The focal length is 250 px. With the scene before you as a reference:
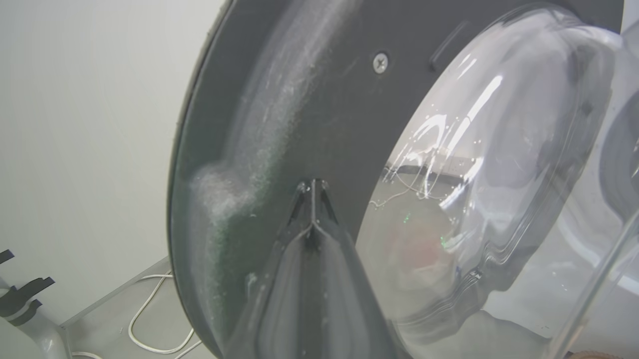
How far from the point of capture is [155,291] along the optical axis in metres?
0.648

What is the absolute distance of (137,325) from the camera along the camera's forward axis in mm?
600
